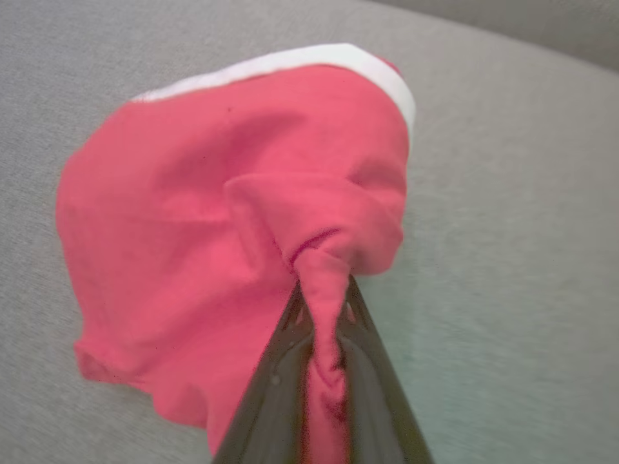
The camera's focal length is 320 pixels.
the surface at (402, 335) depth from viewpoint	16 centimetres.
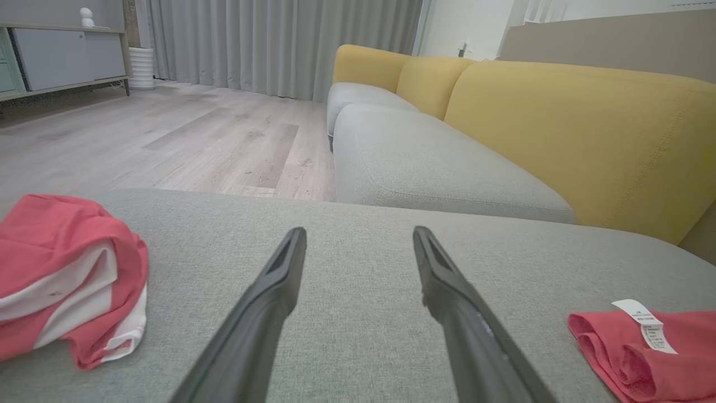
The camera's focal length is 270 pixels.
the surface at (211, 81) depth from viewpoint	311 centimetres.
